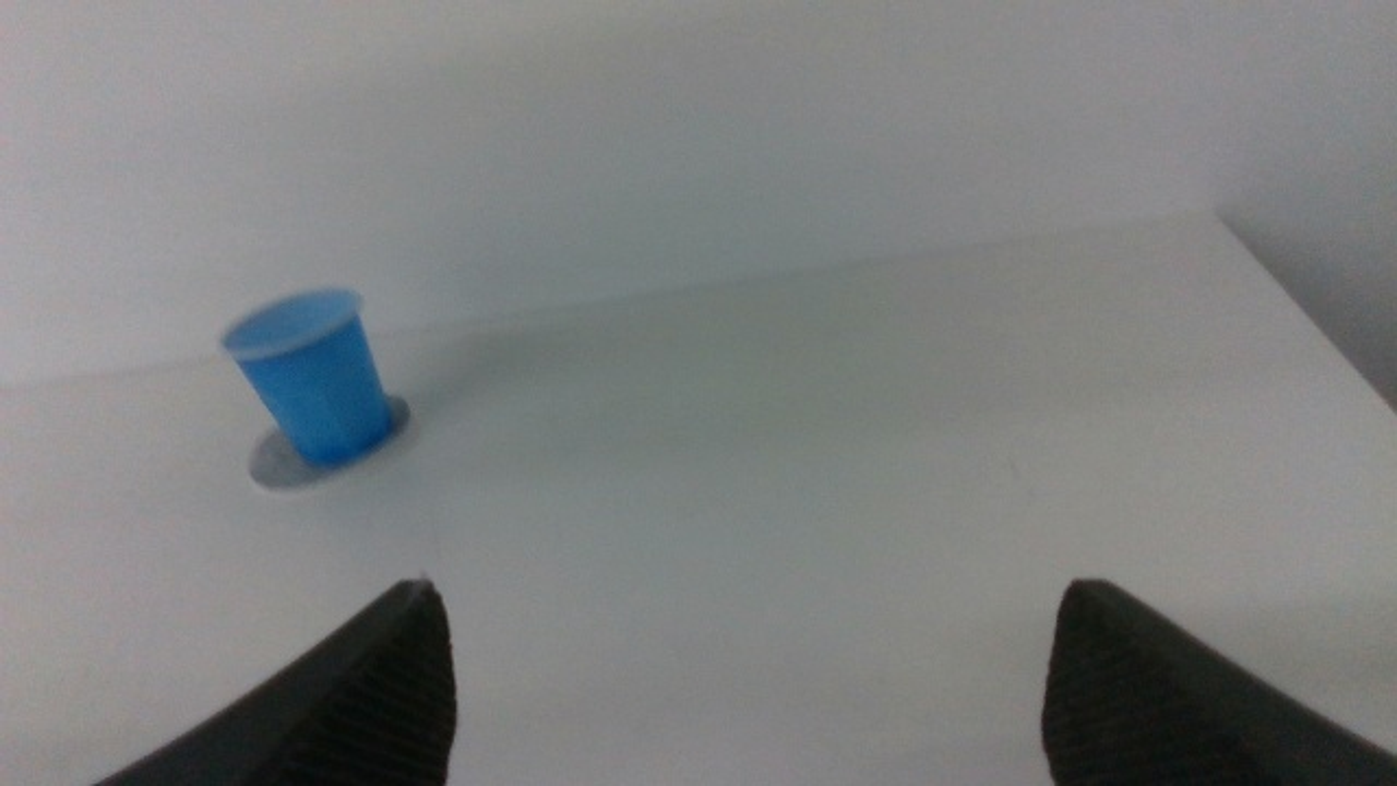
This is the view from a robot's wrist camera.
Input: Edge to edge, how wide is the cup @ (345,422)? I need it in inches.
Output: Probably around 2.3 in.
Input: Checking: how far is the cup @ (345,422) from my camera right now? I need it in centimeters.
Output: Looks like 52.7 cm.
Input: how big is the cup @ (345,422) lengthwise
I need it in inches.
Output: Best guess, 3.7 in.
